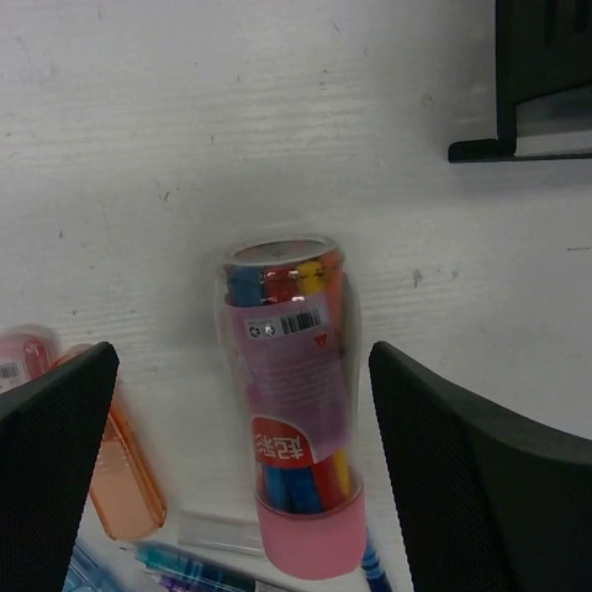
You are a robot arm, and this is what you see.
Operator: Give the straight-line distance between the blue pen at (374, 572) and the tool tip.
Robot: about 5.3 inches
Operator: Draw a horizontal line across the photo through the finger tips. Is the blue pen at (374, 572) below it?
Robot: yes
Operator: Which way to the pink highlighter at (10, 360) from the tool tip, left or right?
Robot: left
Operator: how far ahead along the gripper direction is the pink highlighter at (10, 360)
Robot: about 1.0 inches
